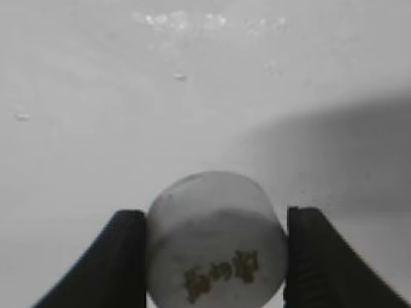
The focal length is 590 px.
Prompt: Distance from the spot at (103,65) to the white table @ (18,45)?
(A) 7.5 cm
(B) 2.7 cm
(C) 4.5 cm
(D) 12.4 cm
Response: B

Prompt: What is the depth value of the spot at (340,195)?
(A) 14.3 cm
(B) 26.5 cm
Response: A

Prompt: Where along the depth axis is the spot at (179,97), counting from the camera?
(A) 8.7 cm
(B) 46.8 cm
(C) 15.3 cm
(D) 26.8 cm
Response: C

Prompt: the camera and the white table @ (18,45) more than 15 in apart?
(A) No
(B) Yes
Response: A

